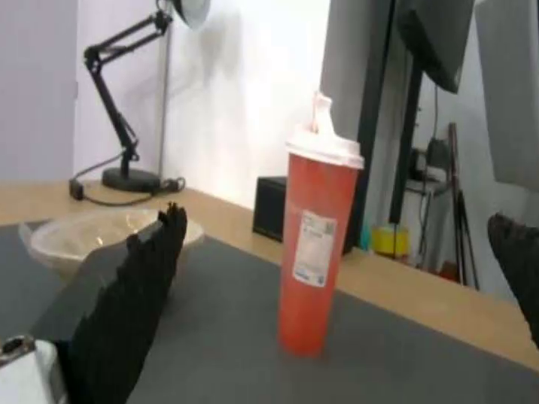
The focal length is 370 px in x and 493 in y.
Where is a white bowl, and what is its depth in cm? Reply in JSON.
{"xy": [62, 242], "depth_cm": 41.9}
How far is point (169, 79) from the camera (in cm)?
113.8
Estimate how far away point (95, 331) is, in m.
0.076
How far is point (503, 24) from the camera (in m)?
1.558
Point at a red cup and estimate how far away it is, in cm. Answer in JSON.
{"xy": [325, 162], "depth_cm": 37.0}
